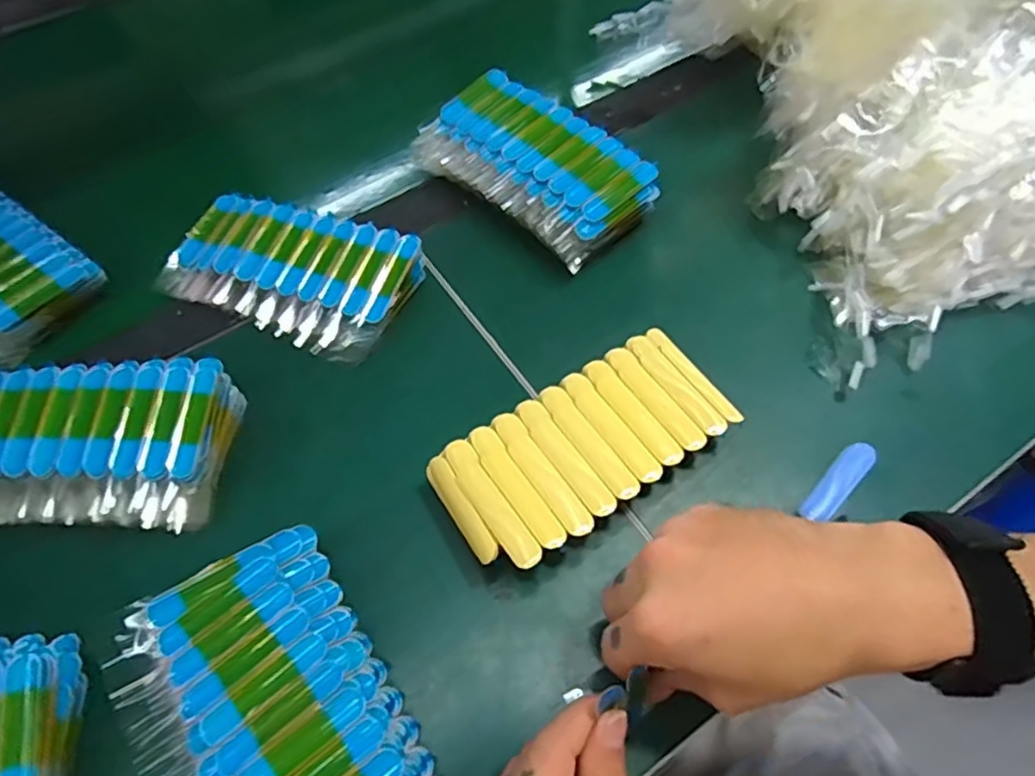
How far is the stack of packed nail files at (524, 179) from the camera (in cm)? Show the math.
Edges: (447, 102), (627, 230)
Real size: about 15.6 cm
Size in pixels = sqrt((627 - 447)^2 + (230 - 102)^2) = 221 px
Focal length: about 670 px
Depth = focal length * real size / size in pixels = 670 * 15.6 / 221 = 47.3 cm
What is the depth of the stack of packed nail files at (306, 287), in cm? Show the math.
Edges: (179, 243), (403, 304)
Real size: about 15.4 cm
Size in pixels = sqrt((403 - 179)^2 + (304 - 243)^2) = 232 px
Depth = focal length * real size / size in pixels = 670 * 15.4 / 232 = 44.5 cm
